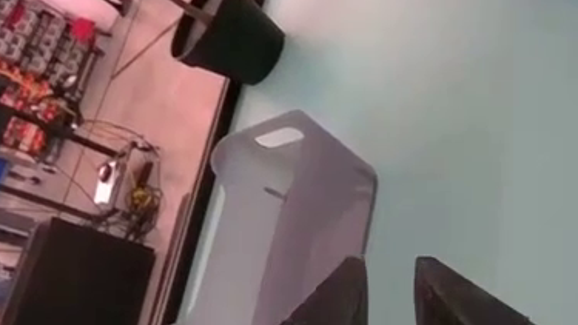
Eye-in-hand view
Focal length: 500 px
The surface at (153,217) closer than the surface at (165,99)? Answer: Yep.
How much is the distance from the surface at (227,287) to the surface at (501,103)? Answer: 0.276 meters.
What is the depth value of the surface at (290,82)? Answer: 0.580 meters.
